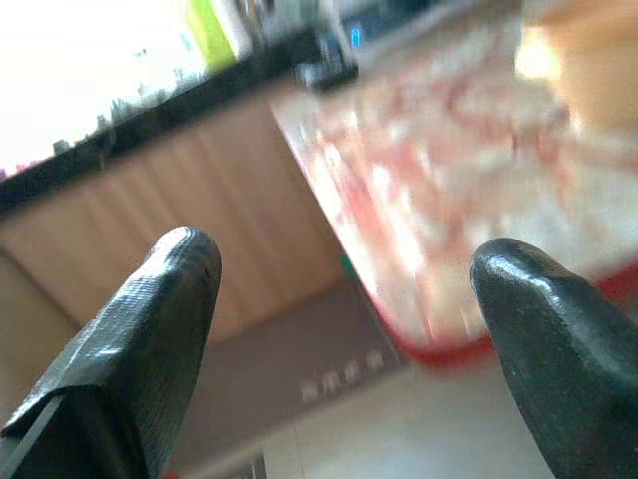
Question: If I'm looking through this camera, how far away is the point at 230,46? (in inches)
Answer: Along the camera's viewing axis, the point at 230,46 is 45.2 in out.

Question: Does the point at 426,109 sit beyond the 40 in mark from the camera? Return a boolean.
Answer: false

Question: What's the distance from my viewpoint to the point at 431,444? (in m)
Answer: Seen from the camera, the point at 431,444 lies at a depth of 0.887 m.

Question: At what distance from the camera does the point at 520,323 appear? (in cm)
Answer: The estimated depth of the point at 520,323 from the camera is 7.9 cm.

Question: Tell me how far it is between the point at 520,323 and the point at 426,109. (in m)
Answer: The point at 520,323 and the point at 426,109 sit about 0.386 m from each other.

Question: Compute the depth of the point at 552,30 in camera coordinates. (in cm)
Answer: The camera is separated from the point at 552,30 by 25.5 cm.

